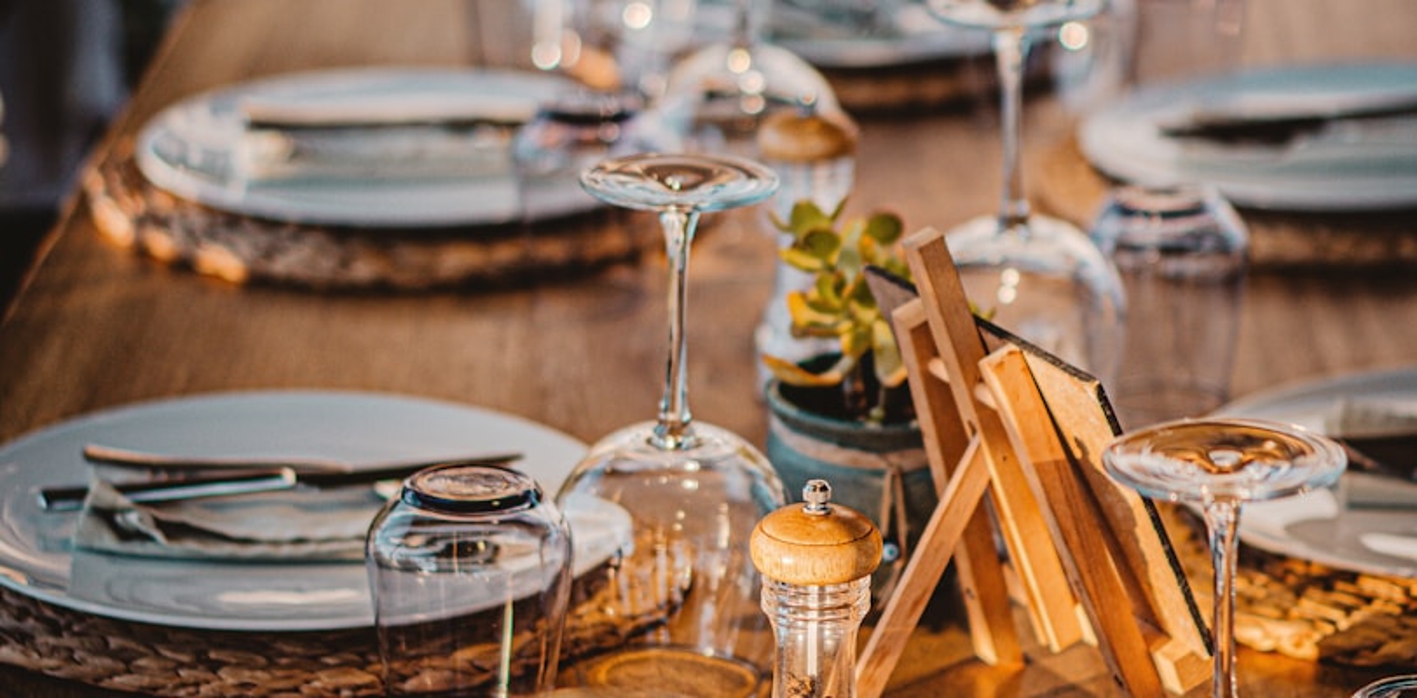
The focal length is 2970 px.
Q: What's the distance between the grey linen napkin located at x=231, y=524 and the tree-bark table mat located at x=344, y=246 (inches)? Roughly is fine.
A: 15 in
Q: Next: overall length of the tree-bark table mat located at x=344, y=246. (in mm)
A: 302 mm
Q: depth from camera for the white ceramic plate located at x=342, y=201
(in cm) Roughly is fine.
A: 162 cm
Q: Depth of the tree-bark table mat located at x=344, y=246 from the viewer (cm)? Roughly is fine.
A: 159 cm
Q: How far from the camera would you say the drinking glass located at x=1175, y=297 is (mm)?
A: 1491 mm
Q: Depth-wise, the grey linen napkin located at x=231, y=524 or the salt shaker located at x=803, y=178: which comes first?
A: the grey linen napkin
